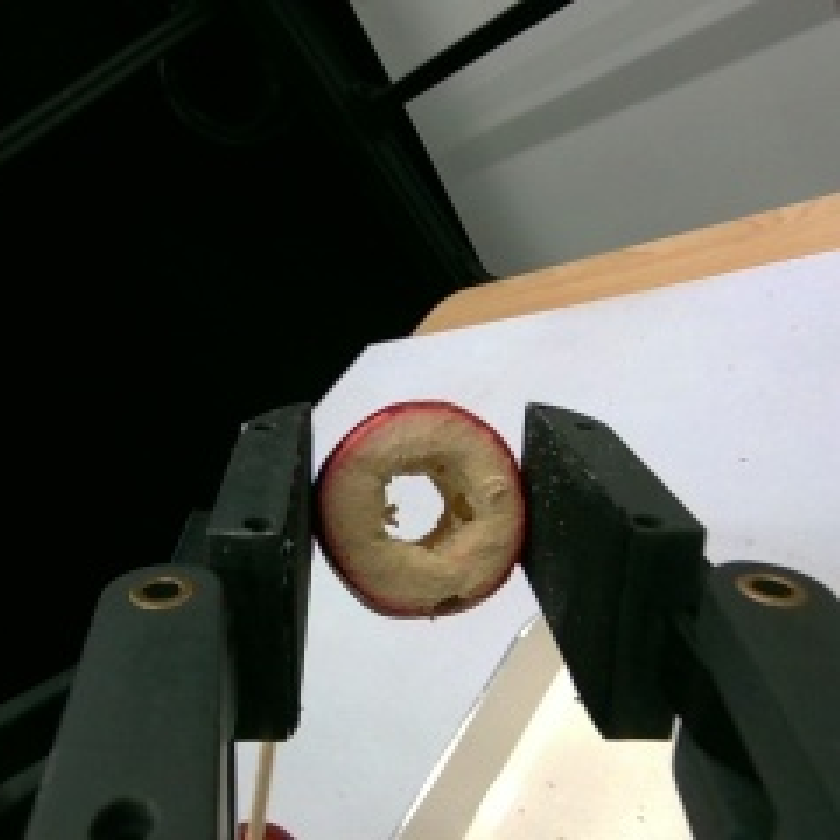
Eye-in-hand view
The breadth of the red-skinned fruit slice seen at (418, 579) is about 22 mm.
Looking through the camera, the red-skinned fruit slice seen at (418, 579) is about 82 mm away.
